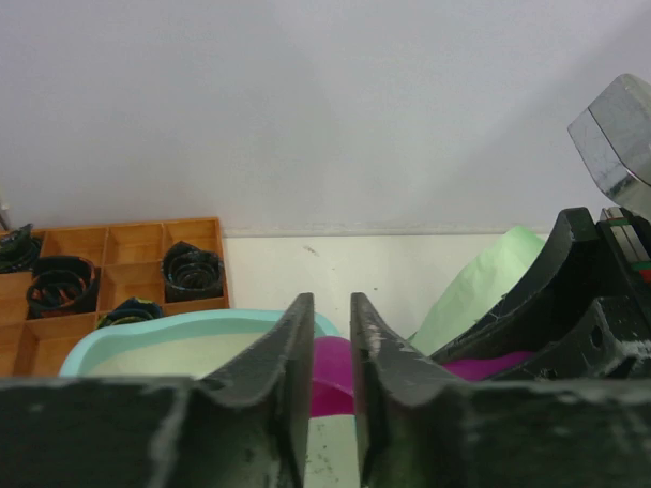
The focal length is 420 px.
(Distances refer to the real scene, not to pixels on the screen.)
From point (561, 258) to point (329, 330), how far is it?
0.968 ft

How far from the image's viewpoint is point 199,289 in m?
0.587

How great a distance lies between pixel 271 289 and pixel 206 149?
0.790ft

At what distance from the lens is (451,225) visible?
82.8 centimetres

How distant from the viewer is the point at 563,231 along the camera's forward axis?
0.171 meters

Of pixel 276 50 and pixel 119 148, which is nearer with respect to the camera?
pixel 276 50

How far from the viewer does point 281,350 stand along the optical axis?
0.093m

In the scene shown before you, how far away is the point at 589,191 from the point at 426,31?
508 millimetres

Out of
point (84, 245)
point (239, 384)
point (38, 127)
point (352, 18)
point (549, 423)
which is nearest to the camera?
point (549, 423)

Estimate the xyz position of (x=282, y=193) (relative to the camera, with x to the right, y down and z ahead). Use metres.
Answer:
(-0.073, -0.086, 0.708)

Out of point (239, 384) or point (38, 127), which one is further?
point (38, 127)

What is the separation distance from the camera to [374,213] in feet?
2.539

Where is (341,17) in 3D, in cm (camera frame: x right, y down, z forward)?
(1.9, -28.1, 51.7)

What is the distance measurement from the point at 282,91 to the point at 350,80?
9.6 cm

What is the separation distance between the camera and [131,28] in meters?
0.493

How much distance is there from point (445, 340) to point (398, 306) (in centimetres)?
25.0

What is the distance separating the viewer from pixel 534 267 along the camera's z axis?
190 millimetres

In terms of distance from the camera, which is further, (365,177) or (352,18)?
(365,177)

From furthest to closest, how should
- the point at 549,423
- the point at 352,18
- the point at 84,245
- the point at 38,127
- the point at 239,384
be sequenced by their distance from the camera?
1. the point at 84,245
2. the point at 38,127
3. the point at 352,18
4. the point at 239,384
5. the point at 549,423

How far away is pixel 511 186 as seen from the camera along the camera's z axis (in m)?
0.774

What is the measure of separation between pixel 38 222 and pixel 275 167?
0.391 metres

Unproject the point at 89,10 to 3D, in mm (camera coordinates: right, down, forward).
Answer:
(-265, -263, 474)

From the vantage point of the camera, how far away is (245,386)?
72mm
